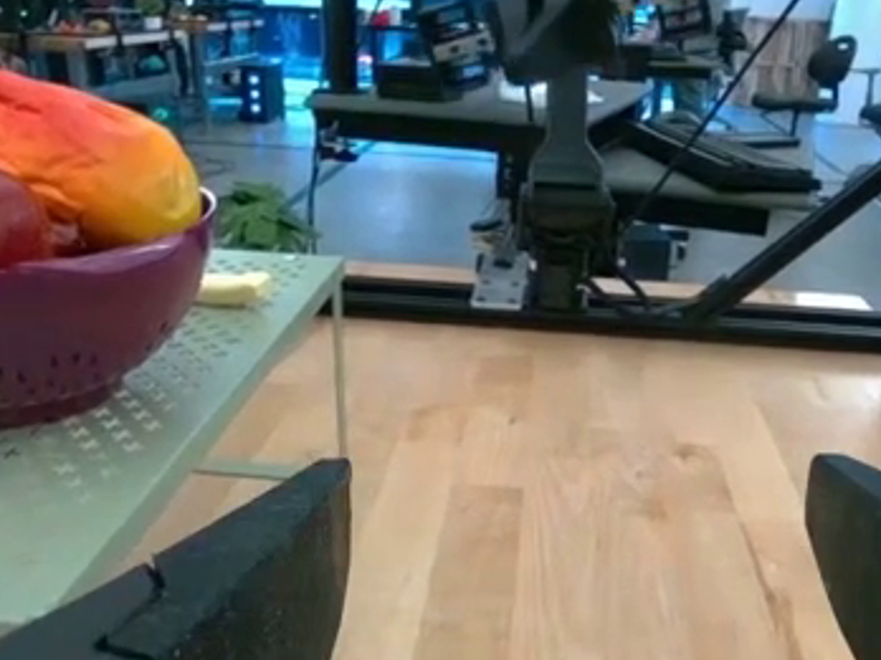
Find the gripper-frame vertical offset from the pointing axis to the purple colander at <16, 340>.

down 2.6 centimeters

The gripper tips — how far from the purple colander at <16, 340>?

roughly 20.2 centimeters

